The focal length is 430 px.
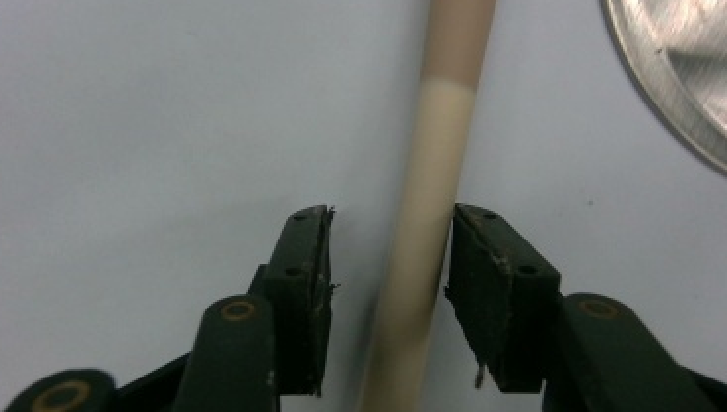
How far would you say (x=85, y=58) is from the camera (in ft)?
0.396

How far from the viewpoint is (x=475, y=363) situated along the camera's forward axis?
121 millimetres

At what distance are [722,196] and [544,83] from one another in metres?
0.064

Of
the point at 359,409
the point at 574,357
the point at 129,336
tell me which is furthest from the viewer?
the point at 129,336

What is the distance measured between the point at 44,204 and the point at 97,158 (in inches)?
0.75

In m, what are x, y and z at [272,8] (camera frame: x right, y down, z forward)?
(-0.027, -0.058, 0.125)

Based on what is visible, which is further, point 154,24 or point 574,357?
point 154,24

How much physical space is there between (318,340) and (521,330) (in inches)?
1.35

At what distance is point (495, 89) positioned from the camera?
0.128 m

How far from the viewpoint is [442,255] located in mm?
94

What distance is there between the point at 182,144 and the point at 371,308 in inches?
2.79

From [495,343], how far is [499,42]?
0.303 ft

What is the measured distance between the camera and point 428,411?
0.119m

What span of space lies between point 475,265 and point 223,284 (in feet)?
0.233

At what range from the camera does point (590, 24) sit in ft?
0.428

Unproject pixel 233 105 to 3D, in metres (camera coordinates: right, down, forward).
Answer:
(-0.037, -0.029, 0.122)

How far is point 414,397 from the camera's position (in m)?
0.093

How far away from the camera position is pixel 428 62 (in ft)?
0.333

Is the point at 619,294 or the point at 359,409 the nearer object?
the point at 359,409

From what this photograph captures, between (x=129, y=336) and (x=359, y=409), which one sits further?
(x=129, y=336)

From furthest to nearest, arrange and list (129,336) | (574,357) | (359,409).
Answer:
1. (129,336)
2. (359,409)
3. (574,357)

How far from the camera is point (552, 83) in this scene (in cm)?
12.9

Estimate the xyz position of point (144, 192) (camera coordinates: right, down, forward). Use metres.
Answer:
(-0.062, -0.004, 0.119)
